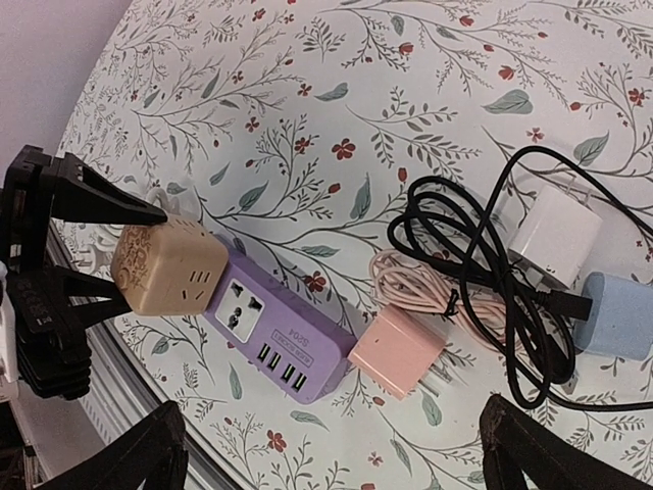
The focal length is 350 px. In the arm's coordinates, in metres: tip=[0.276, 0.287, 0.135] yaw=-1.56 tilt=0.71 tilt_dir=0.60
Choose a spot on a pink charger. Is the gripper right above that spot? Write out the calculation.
Pink charger: pixel (398, 349)
Going straight down, the gripper lands at: (409, 360)
Offset right in the picture ≈ -0.006 m
Offset up in the picture ≈ 0.006 m
Picture right, in the arm's axes = (cos(yaw), sin(yaw)) = (cos(-1.56), sin(-1.56)) = (0.011, -1.000)
Picture up, in the arm's axes = (-sin(yaw), cos(yaw)) = (1.000, 0.011)
Move = offset right · picture right + offset up · picture up = -0.006 · (0.011, -1.000) + 0.006 · (1.000, 0.011) = (0.006, 0.006) m
New position = tip + move = (0.276, 0.287) + (0.006, 0.006) = (0.282, 0.293) m
Distance to move = √(0.006² + 0.006²) = 0.008 m
Lined up (within 0.02 m)? 0.008 < 0.02, so yes
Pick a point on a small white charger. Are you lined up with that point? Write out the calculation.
Small white charger: pixel (556, 235)
Going straight down, the gripper lands at: (409, 360)
Offset right in the picture ≈ 0.084 m
Offset up in the picture ≈ 0.063 m
Picture right, in the arm's axes = (cos(yaw), sin(yaw)) = (cos(-1.56), sin(-1.56)) = (0.011, -1.000)
Picture up, in the arm's axes = (-sin(yaw), cos(yaw)) = (1.000, 0.011)
Move = offset right · picture right + offset up · picture up = 0.084 · (0.011, -1.000) + 0.063 · (1.000, 0.011) = (0.064, -0.083) m
New position = tip + move = (0.276, 0.287) + (0.064, -0.083) = (0.340, 0.204) m
Distance to move = √(0.064² + (-0.083)²) = 0.105 m
Lined up (within 0.02 m)? 0.105 ≥ 0.02, so no
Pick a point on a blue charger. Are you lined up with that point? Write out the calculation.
Blue charger: pixel (617, 329)
Going straight down, the gripper lands at: (409, 360)
Offset right in the picture ≈ 0.117 m
Offset up in the picture ≈ 0.012 m
Picture right, in the arm's axes = (cos(yaw), sin(yaw)) = (cos(-1.56), sin(-1.56)) = (0.011, -1.000)
Picture up, in the arm's axes = (-sin(yaw), cos(yaw)) = (1.000, 0.011)
Move = offset right · picture right + offset up · picture up = 0.117 · (0.011, -1.000) + 0.012 · (1.000, 0.011) = (0.013, -0.117) m
New position = tip + move = (0.276, 0.287) + (0.013, -0.117) = (0.289, 0.170) m
Distance to move = √(0.013² + (-0.117)²) = 0.118 m
Lined up (within 0.02 m)? 0.118 ≥ 0.02, so no
